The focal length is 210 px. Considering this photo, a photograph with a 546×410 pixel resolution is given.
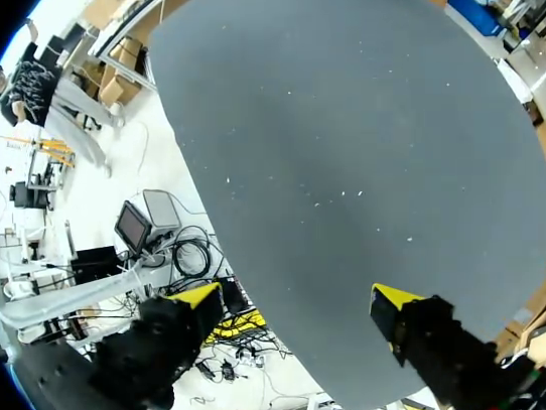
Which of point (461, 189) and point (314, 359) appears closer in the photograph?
point (461, 189)

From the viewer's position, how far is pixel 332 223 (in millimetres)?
275

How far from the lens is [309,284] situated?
0.922ft

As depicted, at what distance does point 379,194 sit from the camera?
0.259 m

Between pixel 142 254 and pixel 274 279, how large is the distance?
3.158 ft

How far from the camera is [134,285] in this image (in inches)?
31.35

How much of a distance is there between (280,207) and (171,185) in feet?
3.718

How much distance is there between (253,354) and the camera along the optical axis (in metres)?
1.063

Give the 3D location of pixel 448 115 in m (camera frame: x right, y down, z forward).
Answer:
(0.275, -0.146, 0.226)

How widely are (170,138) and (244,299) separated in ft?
3.572

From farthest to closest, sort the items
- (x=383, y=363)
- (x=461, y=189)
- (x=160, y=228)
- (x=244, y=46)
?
(x=160, y=228) > (x=244, y=46) > (x=383, y=363) > (x=461, y=189)

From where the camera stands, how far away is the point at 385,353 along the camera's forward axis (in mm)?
244

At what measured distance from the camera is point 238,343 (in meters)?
1.101

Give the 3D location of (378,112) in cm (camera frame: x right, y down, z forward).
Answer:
(15.1, -13.7, 26.0)

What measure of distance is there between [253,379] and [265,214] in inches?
57.01

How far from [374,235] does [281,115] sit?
21.9 centimetres

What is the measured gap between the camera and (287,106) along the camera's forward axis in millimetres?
296

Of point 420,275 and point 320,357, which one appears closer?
point 420,275

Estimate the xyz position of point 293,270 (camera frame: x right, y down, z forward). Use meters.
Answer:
(0.028, 0.092, 0.288)

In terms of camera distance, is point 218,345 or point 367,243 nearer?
point 367,243

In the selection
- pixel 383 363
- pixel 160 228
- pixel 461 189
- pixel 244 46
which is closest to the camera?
pixel 461 189

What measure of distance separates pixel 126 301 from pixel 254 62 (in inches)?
52.12

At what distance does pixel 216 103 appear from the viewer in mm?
330
